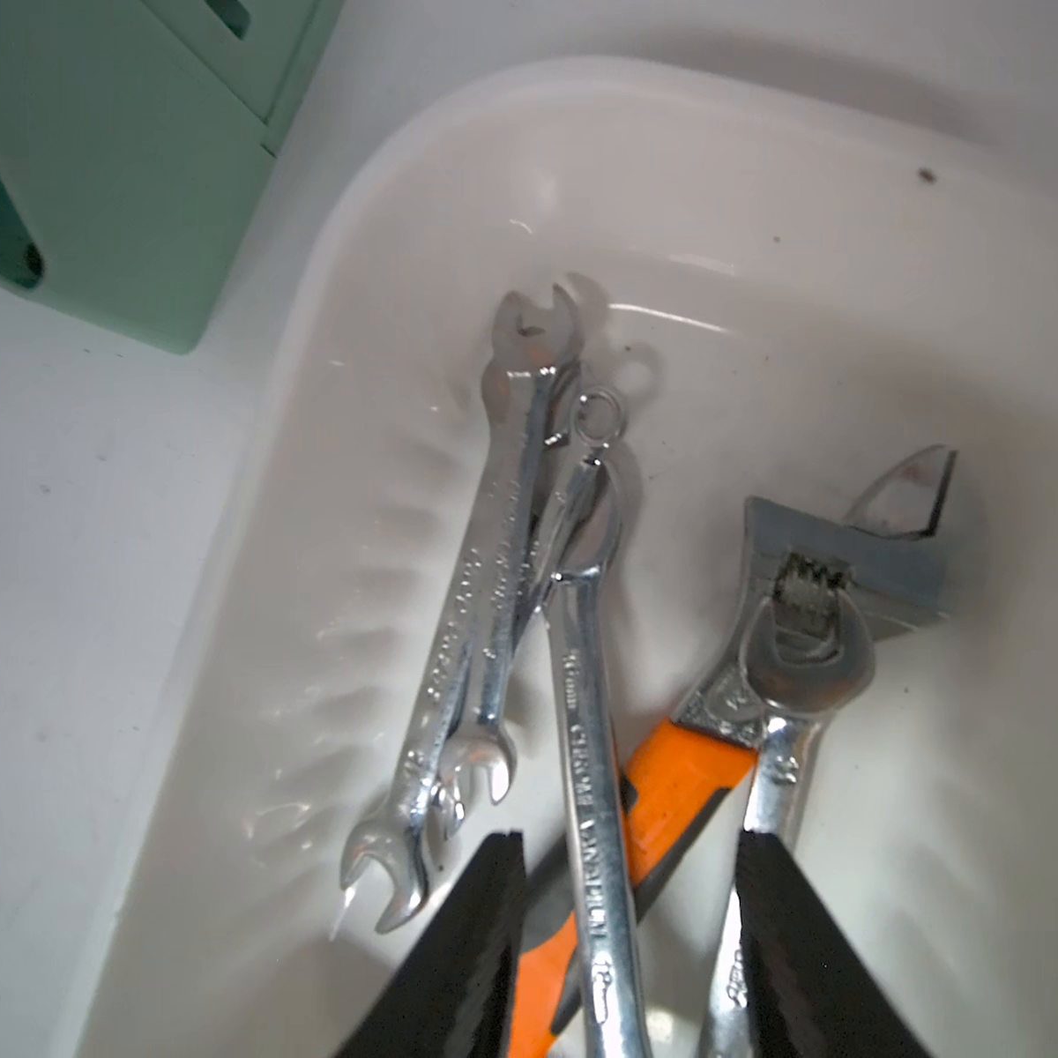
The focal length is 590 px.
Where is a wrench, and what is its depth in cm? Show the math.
Location: (536, 339)
Endpoints: (385, 871), (542, 310)
Size in pixels = √((542 - 385)² + (871 - 310)²) = 583 px
True size ≈ 14.5 cm
Distance = focal length × true size / size in pixels = 590 × 14.5 / 583 = 14.7 cm
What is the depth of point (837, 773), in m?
0.148
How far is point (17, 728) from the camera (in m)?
0.179
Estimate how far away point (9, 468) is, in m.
0.183
